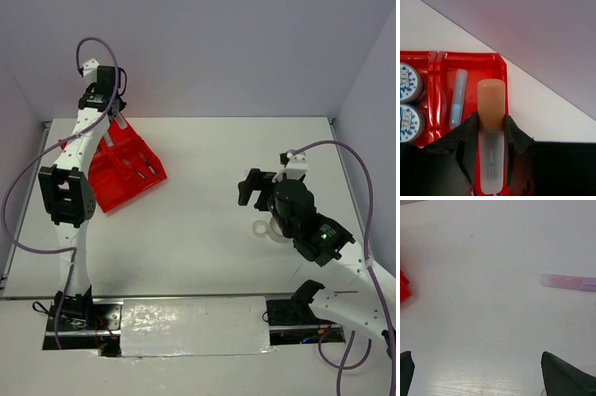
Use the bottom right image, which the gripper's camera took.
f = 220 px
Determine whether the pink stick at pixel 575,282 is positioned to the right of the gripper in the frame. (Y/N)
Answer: Y
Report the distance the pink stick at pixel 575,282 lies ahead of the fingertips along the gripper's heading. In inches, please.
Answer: About 9.3 in.
